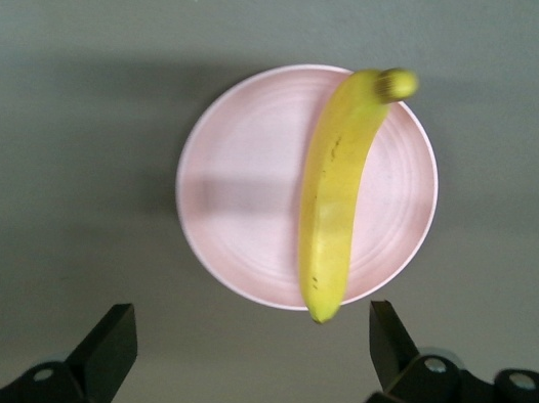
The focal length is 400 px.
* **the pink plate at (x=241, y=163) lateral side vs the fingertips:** Left
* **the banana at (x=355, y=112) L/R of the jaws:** Right
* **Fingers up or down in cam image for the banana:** Up
